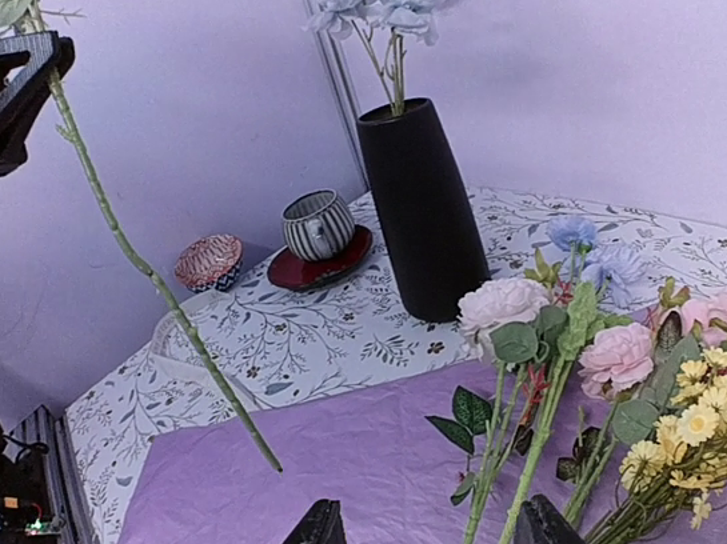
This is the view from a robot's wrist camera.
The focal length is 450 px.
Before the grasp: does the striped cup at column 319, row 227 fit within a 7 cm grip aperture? no
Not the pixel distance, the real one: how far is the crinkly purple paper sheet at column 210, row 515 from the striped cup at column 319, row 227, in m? 0.361 m
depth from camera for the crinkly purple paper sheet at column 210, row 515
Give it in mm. 323 mm
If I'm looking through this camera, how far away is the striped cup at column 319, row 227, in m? 0.559 m
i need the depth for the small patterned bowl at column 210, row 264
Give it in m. 0.647 m
